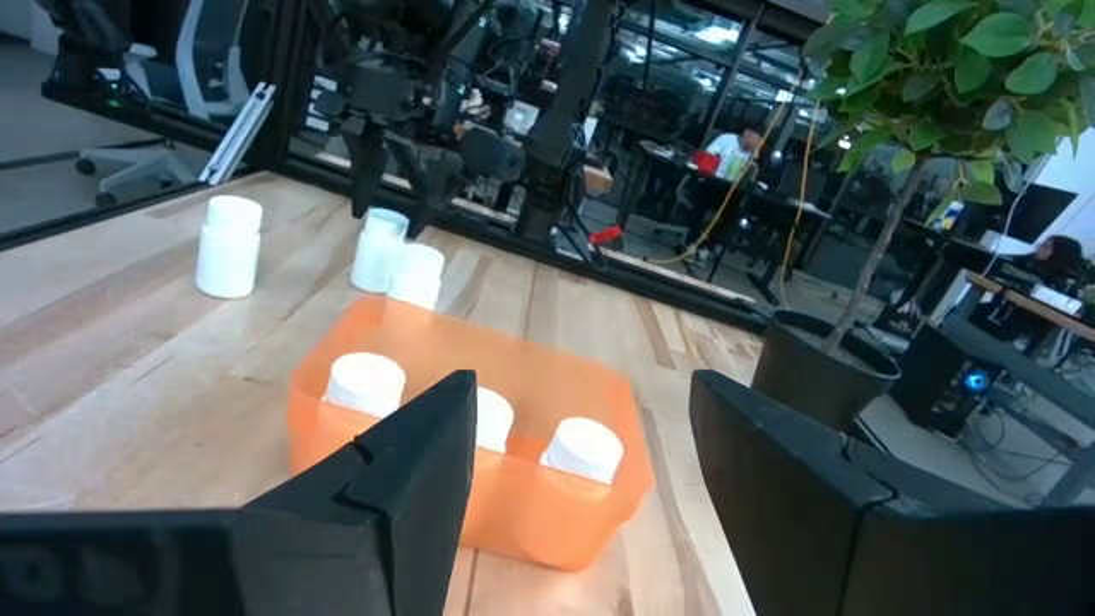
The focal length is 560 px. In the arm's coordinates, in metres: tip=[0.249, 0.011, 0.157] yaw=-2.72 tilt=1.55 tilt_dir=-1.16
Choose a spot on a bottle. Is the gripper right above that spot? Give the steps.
Bottle: pixel (230, 240)
Going straight down, the gripper lands: below the image
Gap right in the image ≈ -0.215 m
Gap up in the image ≈ 0.299 m
Image right, in the arm's axes = (cos(yaw), sin(yaw)) = (cos(-2.72), sin(-2.72)) = (-0.912, -0.409)
Image up, in the arm's axes = (-sin(yaw), cos(yaw)) = (0.409, -0.912)
Move = gap right * image right + gap up * image up = -0.215 * (-0.912, -0.409) + 0.299 * (0.409, -0.912) = (0.318, -0.185) m
New position = tip + move = (0.249, 0.011) + (0.318, -0.185) = (0.567, -0.174) m
Length of the move = sqrt(0.318^2 + (-0.185)^2) = 0.368 m
Lined up (within 0.02 m)? 0.368 >= 0.02, so no
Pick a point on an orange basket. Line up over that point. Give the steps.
Orange basket: pixel (544, 515)
Going straight down, the gripper lands: below the image
Gap right in the image ≈ 0.031 m
Gap up in the image ≈ 0.125 m
Image right, in the arm's axes = (cos(yaw), sin(yaw)) = (cos(-2.72), sin(-2.72)) = (-0.912, -0.409)
Image up, in the arm's axes = (-sin(yaw), cos(yaw)) = (0.409, -0.912)
Move = gap right * image right + gap up * image up = 0.031 * (-0.912, -0.409) + 0.125 * (0.409, -0.912) = (0.023, -0.127) m
New position = tip + move = (0.249, 0.011) + (0.023, -0.127) = (0.272, -0.116) m
Length of the move = sqrt(0.023^2 + (-0.127)^2) = 0.129 m
Lined up before the move (within 0.02 m)? 0.129 >= 0.02, so no
